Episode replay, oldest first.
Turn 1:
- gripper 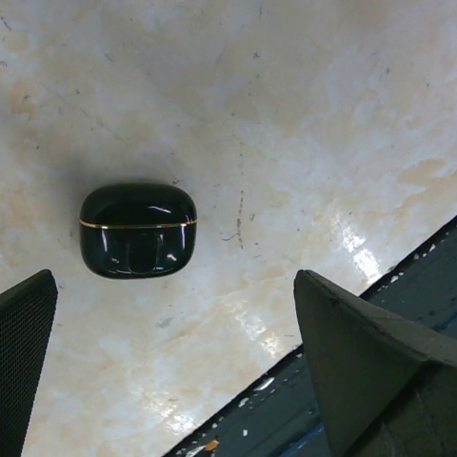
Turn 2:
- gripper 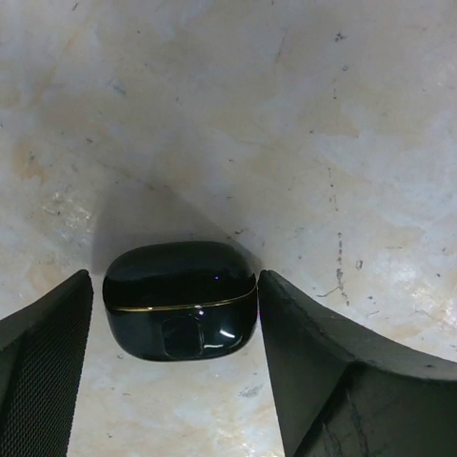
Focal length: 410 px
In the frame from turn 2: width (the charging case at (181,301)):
53mm
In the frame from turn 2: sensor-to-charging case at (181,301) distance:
133mm
